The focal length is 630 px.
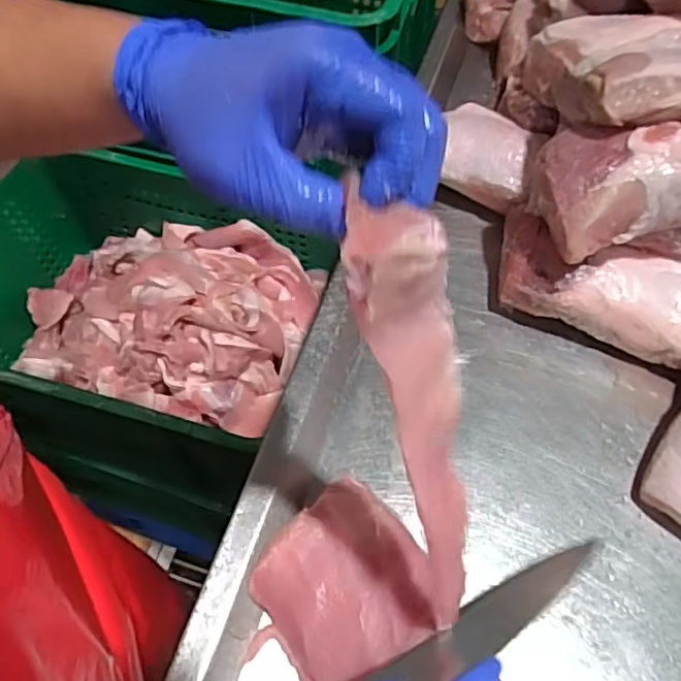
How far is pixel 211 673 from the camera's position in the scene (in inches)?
18.26

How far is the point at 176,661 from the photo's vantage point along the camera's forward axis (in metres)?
0.465

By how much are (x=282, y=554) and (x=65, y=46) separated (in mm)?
373

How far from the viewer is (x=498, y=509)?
556 mm

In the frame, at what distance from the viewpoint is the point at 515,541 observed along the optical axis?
540 mm

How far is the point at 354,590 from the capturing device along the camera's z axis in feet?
1.549

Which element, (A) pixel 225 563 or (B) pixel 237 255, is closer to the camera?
(A) pixel 225 563

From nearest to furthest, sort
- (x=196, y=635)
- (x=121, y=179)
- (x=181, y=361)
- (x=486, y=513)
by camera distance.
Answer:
1. (x=196, y=635)
2. (x=486, y=513)
3. (x=181, y=361)
4. (x=121, y=179)

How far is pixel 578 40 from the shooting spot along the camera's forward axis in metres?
0.616

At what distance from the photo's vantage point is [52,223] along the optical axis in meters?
1.027

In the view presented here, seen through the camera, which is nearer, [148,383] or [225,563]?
[225,563]

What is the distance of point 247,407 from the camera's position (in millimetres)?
859

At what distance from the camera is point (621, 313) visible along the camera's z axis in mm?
604

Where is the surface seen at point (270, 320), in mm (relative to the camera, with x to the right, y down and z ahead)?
(-94, -27, 856)

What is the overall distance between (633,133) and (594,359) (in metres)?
0.223

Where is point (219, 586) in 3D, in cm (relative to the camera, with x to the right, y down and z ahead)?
(-9.5, 19.3, 49.7)

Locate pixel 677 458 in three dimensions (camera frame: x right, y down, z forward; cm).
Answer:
(28.8, 10.1, 54.2)

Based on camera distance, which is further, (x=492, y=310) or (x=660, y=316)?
(x=492, y=310)

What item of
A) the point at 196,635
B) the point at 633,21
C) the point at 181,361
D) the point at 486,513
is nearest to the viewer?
the point at 196,635

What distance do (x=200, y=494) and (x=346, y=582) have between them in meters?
0.423

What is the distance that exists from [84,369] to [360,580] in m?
0.555

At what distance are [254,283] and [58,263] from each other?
377 millimetres

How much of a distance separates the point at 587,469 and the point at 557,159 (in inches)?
11.17
